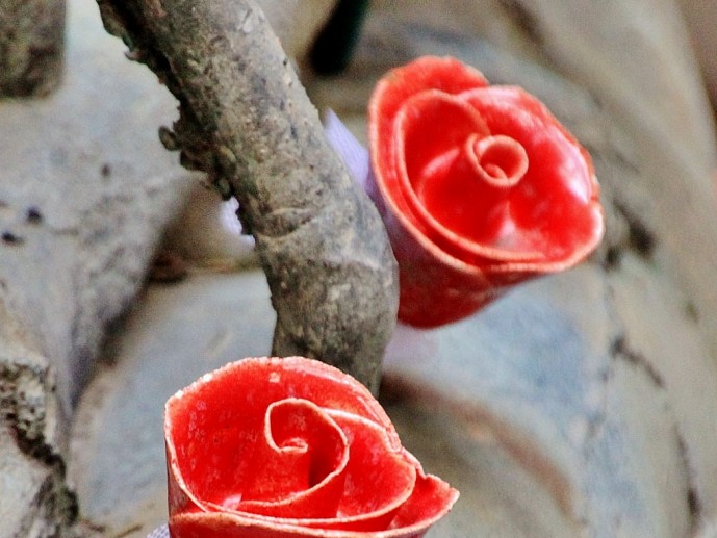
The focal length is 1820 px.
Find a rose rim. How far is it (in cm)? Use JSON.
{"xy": [306, 524], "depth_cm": 31.7}
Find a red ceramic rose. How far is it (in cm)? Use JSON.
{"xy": [285, 521], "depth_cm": 31.8}
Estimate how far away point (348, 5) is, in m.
0.47
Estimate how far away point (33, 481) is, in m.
0.37
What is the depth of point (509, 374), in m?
0.43
